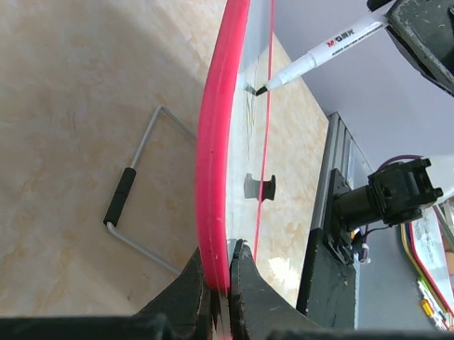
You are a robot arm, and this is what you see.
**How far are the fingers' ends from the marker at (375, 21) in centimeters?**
15.1 cm

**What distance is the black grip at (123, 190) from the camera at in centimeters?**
28.2 cm

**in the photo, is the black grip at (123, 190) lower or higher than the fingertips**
higher

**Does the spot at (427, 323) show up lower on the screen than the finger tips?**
yes

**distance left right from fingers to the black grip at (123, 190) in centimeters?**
7.7 cm to the left

